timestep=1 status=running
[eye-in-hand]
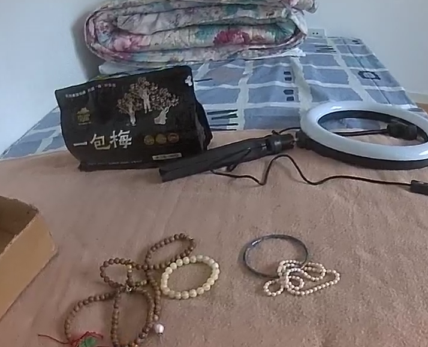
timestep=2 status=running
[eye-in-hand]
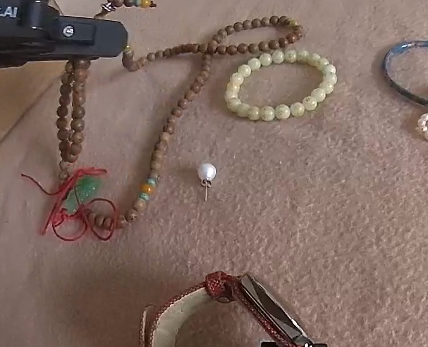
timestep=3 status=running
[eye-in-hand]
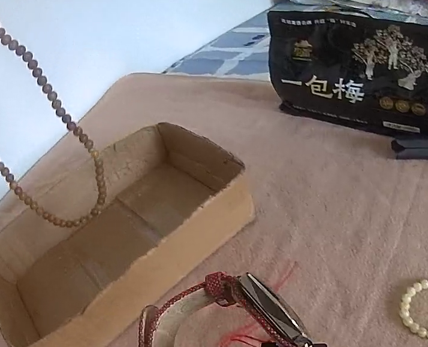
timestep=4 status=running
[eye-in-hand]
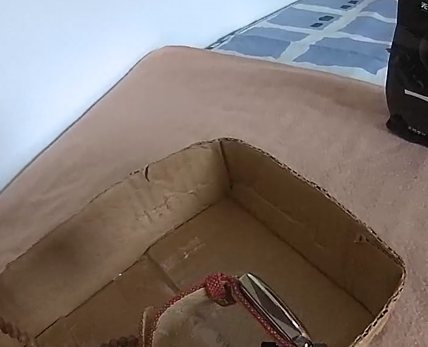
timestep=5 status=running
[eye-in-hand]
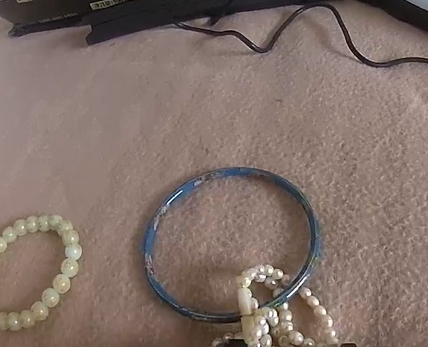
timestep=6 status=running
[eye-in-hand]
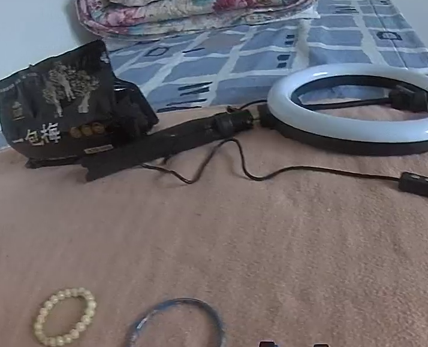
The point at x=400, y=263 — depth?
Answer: 23.9 cm.
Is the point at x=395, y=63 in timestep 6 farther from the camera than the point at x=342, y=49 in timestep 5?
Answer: Yes.
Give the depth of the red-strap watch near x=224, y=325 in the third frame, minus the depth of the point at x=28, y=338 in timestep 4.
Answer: 5.2 cm.
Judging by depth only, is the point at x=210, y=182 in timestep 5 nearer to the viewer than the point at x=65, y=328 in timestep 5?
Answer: No.
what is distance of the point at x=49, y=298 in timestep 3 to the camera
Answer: 33.8 cm.
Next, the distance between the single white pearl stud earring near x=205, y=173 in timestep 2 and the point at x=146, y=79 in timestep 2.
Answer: 10.6 cm.
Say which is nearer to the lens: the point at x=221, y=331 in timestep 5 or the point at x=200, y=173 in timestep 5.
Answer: The point at x=221, y=331 in timestep 5.
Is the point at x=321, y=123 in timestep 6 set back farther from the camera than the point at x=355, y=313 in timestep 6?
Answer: Yes.
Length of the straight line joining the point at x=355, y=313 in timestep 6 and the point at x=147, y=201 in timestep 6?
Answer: 23.8 cm.
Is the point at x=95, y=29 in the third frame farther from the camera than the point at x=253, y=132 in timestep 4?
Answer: Yes.
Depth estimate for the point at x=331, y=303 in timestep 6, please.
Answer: 22.7 cm.
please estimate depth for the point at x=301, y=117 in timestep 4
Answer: 37.4 cm.
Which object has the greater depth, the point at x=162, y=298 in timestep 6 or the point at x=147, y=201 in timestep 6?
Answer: The point at x=147, y=201 in timestep 6.
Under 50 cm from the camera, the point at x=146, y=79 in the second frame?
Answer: Yes.
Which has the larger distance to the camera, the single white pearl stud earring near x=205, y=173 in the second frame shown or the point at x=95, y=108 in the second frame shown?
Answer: The point at x=95, y=108 in the second frame shown.
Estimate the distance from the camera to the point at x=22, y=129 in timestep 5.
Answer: 22.7 cm.
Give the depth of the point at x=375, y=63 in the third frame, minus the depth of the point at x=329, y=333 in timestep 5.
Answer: 28.5 cm.
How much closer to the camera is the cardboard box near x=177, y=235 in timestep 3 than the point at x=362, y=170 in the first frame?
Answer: 22.0 cm.
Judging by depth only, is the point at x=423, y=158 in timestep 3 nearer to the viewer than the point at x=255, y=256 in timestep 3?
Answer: No.
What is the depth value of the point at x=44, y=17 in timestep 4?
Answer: 38.2 cm.
